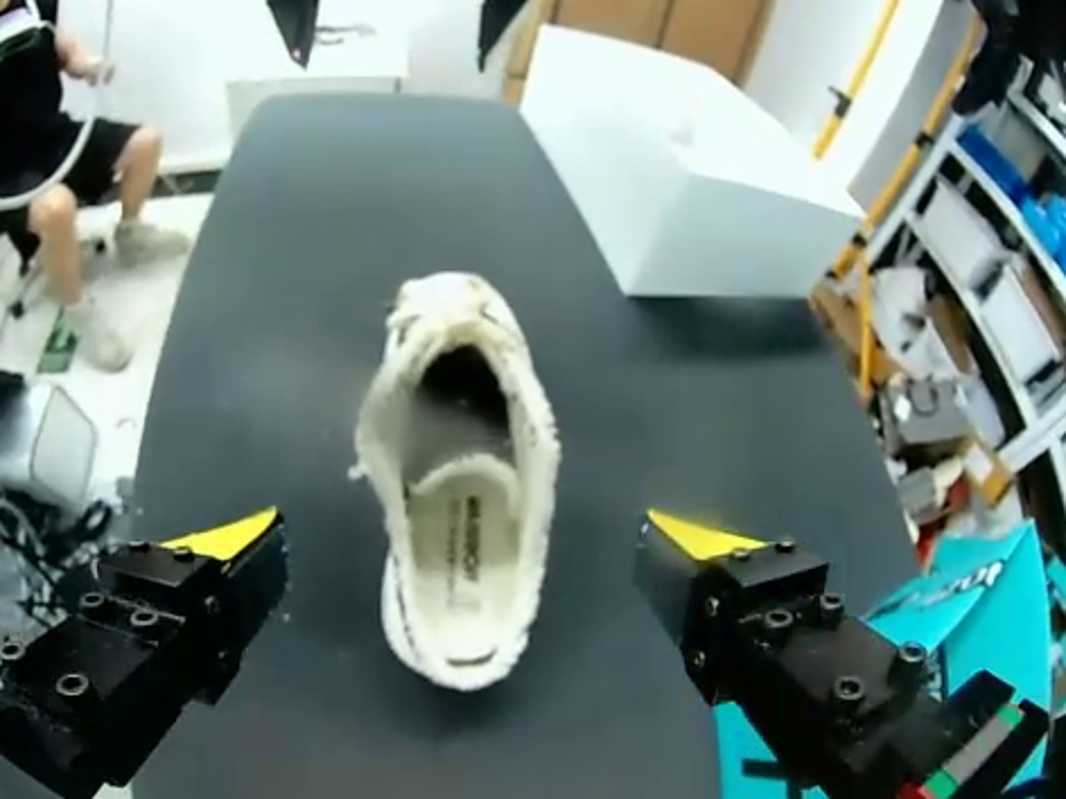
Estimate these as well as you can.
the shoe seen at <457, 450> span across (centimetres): 8.9
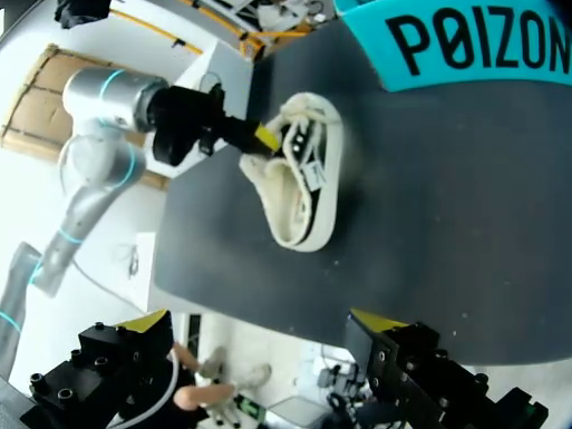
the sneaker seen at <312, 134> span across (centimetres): 13.8
